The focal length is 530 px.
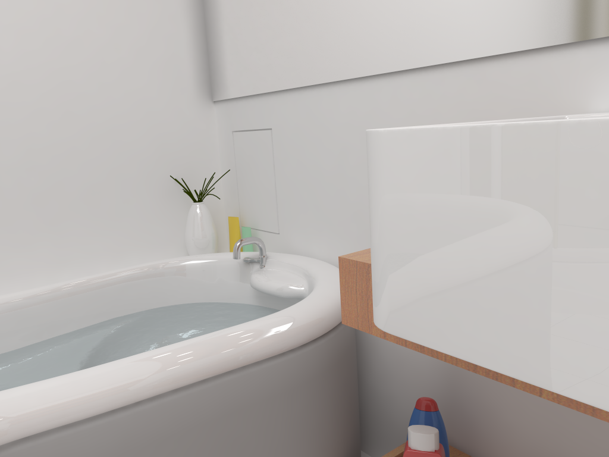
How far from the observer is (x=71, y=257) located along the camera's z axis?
1628 mm

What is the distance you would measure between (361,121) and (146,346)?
0.76 m

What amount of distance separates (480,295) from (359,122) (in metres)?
0.91

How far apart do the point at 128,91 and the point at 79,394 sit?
113cm

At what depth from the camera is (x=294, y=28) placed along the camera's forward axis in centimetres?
145

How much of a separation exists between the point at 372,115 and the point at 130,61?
2.81 feet

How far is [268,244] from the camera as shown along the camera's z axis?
1745 millimetres

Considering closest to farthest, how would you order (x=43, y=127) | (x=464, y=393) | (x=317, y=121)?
(x=464, y=393) → (x=317, y=121) → (x=43, y=127)

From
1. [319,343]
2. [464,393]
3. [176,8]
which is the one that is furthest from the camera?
[176,8]

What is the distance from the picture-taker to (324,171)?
146cm

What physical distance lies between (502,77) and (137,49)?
1.17 m

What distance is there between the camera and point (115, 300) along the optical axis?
4.84 feet

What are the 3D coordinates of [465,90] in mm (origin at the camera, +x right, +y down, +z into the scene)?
(326, -279, 1069)

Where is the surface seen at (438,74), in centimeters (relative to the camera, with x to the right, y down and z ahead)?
(28, -32, 111)

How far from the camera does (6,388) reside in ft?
3.67

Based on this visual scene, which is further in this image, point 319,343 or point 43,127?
point 43,127

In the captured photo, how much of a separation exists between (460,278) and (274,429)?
67 cm

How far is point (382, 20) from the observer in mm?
1199

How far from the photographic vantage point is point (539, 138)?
0.40m

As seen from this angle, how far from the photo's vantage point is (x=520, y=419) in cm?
110

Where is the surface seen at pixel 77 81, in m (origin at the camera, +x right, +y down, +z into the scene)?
(-0.68, -0.44, 1.58)

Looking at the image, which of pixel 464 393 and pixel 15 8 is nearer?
pixel 464 393
